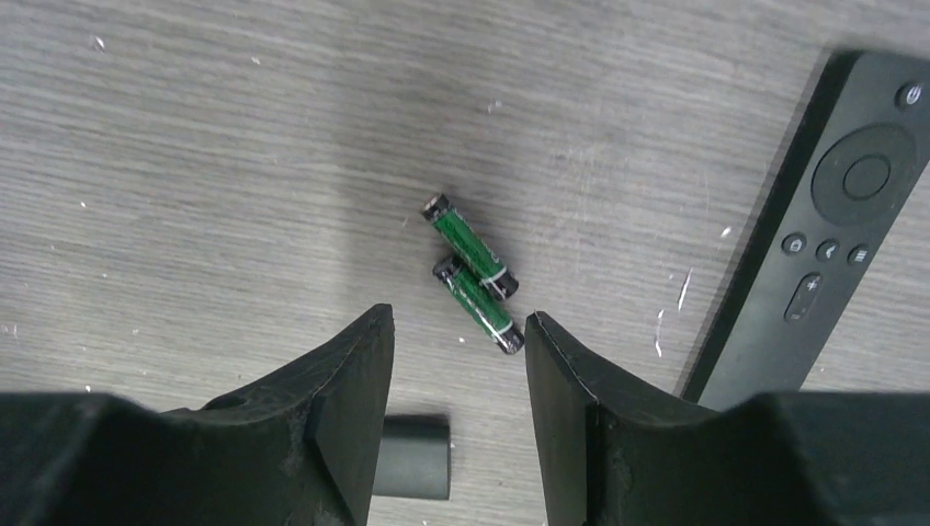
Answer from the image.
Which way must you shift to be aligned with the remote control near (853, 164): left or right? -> Should be right.
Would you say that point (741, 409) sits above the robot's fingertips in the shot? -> No.
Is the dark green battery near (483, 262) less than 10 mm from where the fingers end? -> No.
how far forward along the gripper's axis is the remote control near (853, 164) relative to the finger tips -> The remote control near (853, 164): 36 mm.
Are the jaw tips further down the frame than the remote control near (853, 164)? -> Yes.
